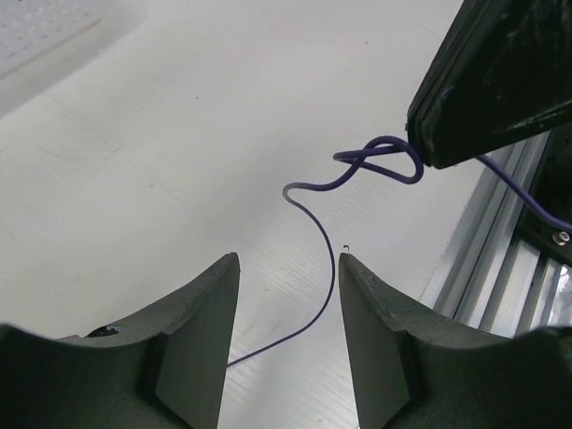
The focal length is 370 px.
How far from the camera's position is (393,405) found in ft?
0.23

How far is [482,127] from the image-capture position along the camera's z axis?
0.234 feet

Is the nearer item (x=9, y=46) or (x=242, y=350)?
(x=242, y=350)

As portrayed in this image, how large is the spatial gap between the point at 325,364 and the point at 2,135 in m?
0.29

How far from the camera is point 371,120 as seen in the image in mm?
362

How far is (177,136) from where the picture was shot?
0.31m

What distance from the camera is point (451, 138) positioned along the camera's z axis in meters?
0.07

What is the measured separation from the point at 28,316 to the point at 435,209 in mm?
321

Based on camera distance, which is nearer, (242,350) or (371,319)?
(371,319)

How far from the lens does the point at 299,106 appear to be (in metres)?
0.35

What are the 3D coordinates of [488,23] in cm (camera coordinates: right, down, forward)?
(3.7, -3.5, 6.6)

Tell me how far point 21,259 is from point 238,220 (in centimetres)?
14.7

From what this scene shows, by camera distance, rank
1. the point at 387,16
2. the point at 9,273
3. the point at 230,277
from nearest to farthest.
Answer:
the point at 230,277
the point at 9,273
the point at 387,16

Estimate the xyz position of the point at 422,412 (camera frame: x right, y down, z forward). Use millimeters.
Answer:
(23, 33, 59)

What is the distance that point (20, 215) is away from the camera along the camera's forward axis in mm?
254

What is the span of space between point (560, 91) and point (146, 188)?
268 mm

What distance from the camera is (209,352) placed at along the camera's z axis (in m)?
0.10

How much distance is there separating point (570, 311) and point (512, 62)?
336 mm

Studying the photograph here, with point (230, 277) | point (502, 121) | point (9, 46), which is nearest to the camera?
point (502, 121)

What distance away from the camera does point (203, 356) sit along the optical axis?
92 mm

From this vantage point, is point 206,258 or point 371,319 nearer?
point 371,319

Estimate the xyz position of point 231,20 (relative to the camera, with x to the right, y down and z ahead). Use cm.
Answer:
(-5.7, -20.4, 38.9)

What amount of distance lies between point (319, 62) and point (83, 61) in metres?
0.23
